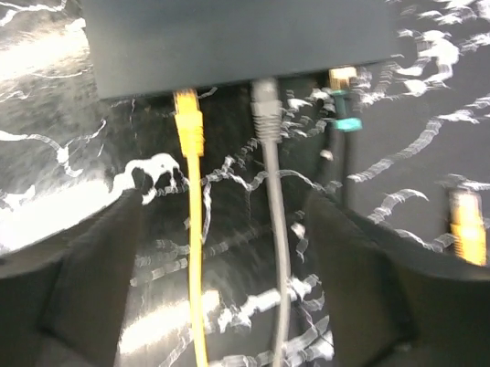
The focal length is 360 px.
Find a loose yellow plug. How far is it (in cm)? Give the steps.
Position in the image: (467, 225)
Endpoints: (451, 231), (484, 225)
Apparent size = √((484 − 451)² + (231 − 225)²) = 34 px
True size ≈ 2.3 cm
Distance = focal length × true size / apparent size = 360 × 2.3 / 34 = 24.4 cm
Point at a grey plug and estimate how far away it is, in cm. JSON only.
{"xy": [266, 107], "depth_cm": 19.0}
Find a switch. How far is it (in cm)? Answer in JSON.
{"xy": [234, 2], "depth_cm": 17.3}
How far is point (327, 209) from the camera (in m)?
0.123
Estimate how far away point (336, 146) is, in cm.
21.6
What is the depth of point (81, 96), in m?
0.187
